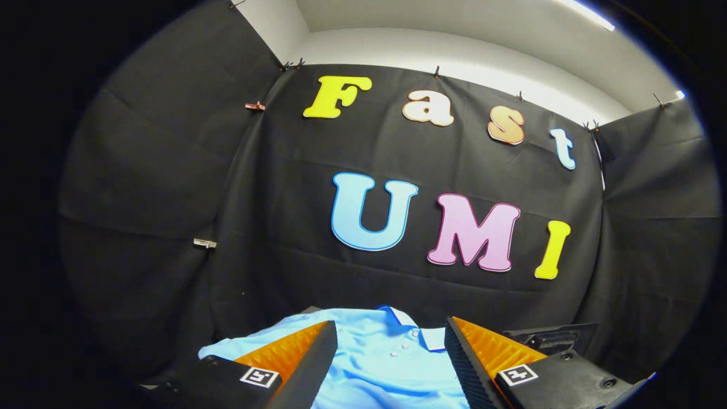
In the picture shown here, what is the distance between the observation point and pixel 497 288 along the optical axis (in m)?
0.764

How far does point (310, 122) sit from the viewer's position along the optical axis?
102.1 cm

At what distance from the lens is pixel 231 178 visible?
924 millimetres

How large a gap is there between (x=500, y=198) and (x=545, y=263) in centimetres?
43.0

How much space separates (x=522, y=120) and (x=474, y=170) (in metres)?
0.518

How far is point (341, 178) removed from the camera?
946 millimetres

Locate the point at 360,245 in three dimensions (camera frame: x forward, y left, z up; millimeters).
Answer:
(884, 16, -185)

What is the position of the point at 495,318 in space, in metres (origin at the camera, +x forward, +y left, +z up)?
(0.730, -0.555, -0.563)

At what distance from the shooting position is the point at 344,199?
928 millimetres

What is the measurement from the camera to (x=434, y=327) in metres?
0.768

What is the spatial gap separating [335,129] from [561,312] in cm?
155.0

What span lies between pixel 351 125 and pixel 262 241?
28.69 inches

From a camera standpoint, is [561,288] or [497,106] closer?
[561,288]

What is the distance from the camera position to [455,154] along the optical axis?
91.3 centimetres

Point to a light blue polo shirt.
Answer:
(387,377)

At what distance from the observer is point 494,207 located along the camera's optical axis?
2.759 feet
